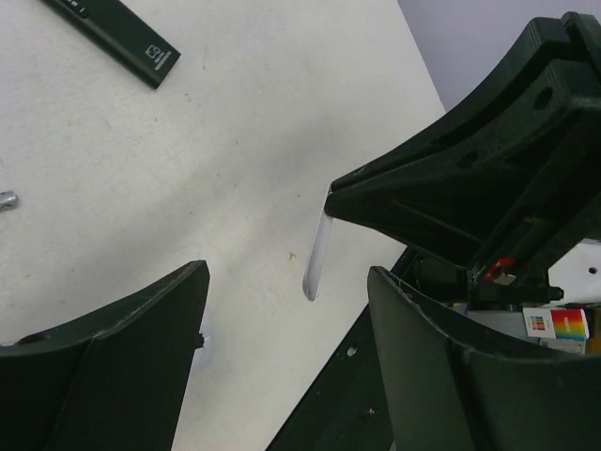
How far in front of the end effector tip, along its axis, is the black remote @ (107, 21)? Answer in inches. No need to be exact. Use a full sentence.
The black remote @ (107, 21) lies ahead of the gripper tips, along the gripper axis, by 8in.
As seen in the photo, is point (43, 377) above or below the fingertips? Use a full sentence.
In the photo, point (43, 377) is below the fingertips.
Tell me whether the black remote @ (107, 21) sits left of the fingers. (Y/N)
Y.
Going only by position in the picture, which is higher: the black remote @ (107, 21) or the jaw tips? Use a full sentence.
In the picture, the black remote @ (107, 21) appears higher than the jaw tips.
